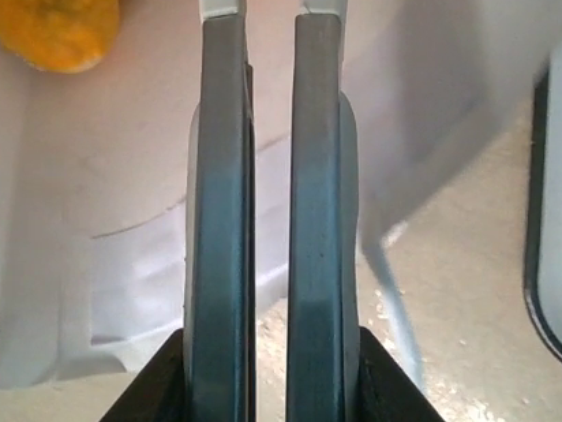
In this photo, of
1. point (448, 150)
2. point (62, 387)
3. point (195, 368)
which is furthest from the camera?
point (62, 387)

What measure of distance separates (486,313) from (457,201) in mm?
54

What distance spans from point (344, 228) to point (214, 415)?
0.032 m

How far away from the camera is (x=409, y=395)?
7.2cm

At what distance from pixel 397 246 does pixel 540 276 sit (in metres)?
0.063

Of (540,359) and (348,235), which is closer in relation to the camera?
(348,235)

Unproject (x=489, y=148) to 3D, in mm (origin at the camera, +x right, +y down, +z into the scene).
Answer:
(95, -29, 245)

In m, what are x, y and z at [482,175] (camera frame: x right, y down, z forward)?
(0.092, -0.017, 0.247)

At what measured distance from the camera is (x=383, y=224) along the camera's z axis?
0.264 meters

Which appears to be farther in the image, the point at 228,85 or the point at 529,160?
the point at 529,160

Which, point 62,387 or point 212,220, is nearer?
point 212,220

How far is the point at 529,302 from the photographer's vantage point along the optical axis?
232 millimetres

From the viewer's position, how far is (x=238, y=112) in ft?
0.276

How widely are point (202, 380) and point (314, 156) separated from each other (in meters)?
0.036

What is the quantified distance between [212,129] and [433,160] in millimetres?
188

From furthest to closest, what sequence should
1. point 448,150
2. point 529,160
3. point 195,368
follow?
point 448,150 → point 529,160 → point 195,368

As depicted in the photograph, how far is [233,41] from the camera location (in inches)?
3.47

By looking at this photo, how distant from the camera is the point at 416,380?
27.1 cm

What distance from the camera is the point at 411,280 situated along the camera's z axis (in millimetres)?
265

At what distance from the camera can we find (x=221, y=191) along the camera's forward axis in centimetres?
8.1

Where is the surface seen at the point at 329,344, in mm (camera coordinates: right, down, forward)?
(7, 18, 75)

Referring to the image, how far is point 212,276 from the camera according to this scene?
79 mm

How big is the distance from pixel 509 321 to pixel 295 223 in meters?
0.208
